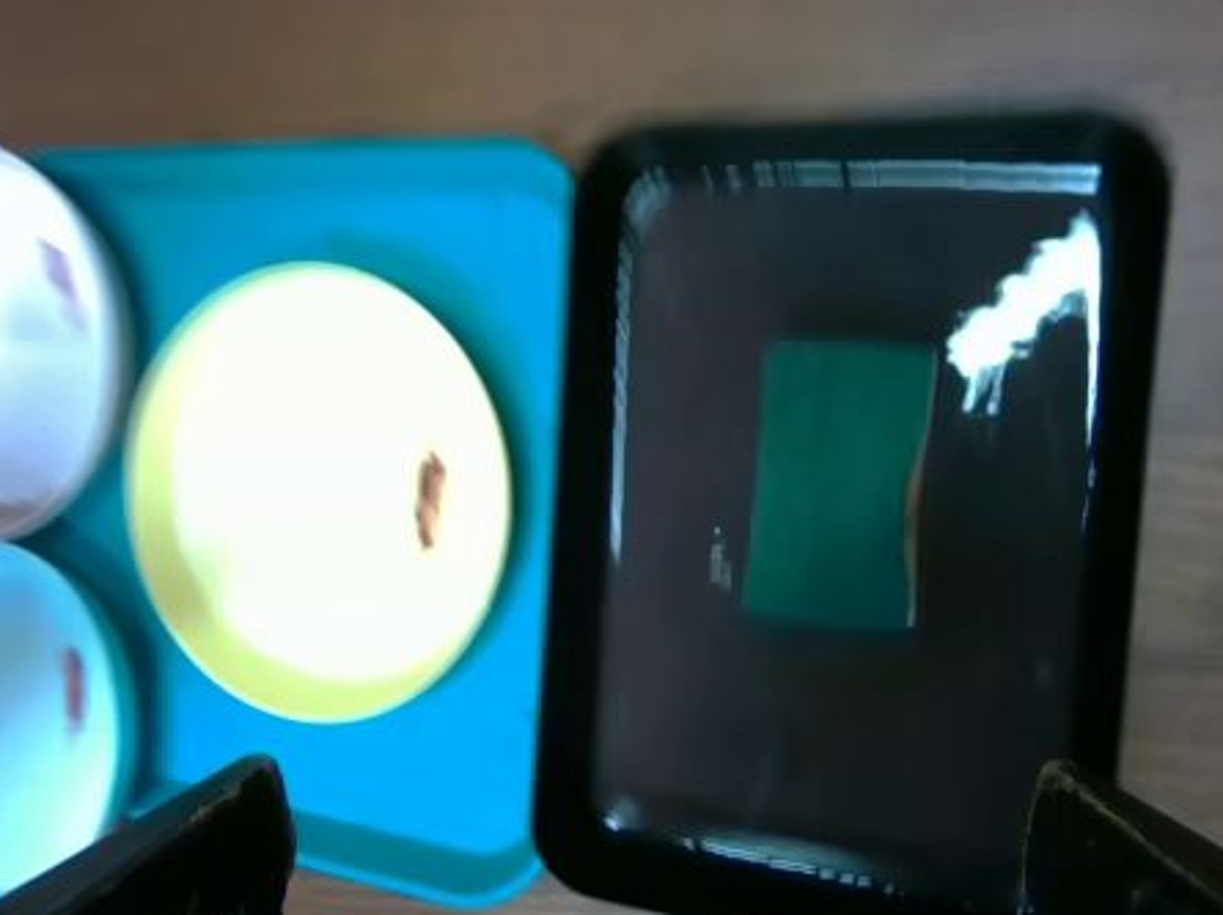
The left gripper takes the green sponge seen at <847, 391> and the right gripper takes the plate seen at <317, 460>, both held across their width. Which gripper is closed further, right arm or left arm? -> left arm
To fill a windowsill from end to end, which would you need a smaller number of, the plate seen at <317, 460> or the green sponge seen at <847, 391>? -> the plate
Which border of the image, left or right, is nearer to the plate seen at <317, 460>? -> left
